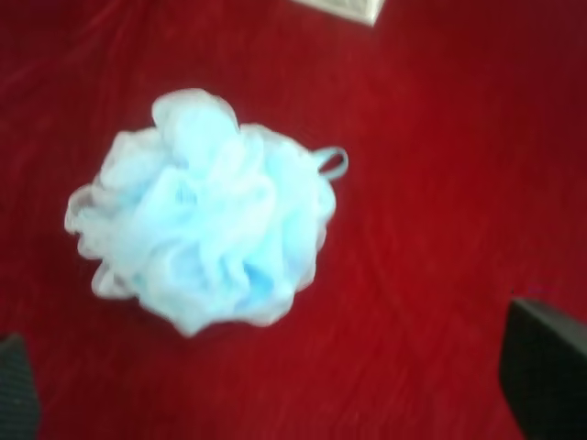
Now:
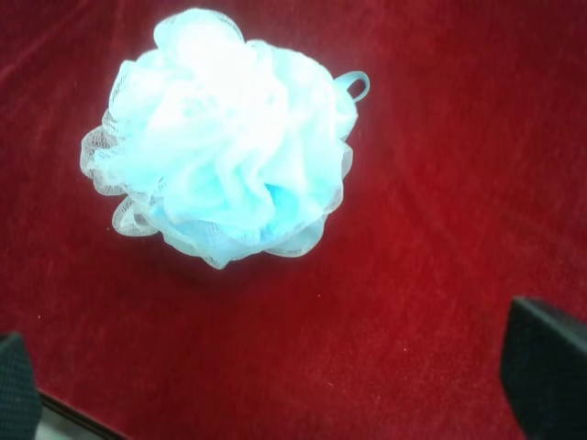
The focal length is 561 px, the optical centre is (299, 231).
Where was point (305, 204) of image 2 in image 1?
[279, 285]
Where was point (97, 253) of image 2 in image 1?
[69, 296]
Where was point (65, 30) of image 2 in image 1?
[53, 60]
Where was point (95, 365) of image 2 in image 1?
[59, 409]
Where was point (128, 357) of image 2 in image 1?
[92, 404]
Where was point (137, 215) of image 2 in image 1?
[116, 278]
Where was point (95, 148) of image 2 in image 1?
[81, 208]
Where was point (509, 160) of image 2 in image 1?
[466, 248]
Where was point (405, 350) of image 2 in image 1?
[356, 419]
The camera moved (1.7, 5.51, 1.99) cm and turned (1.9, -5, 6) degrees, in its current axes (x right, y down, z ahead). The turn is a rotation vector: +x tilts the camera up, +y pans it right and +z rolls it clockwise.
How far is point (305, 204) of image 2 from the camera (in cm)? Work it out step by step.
Same point in image 1: (279, 285)
Lens distortion: small
Without the rotation = (279, 285) rotated by (-1.9, 5, -6) degrees = (335, 303)
Shift in y = 303 − 204 = 99 px
Pixels from centre = 303 − 231 = 72 px
Depth = (focal length × move down − pixels from centre × move ahead) / shift = (561 × 5.51 − 72 × 1.99) / 99 = (3091.11 − 143.28) / 99 = 2947.83 / 99 = 29.8 cm
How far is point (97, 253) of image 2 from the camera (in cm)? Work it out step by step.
Same point in image 1: (69, 296)
Lens distortion: small
Without the rotation = (69, 296) rotated by (-1.9, 5, -6) degrees = (132, 333)
Shift in y = 333 − 253 = 80 px
Pixels from centre = 333 − 231 = 102 px
Depth = (focal length × move down − pixels from centre × move ahead) / shift = (561 × 5.51 − 102 × 1.99) / 80 = (3091.11 − 202.98) / 80 = 2888.13 / 80 = 36.1 cm
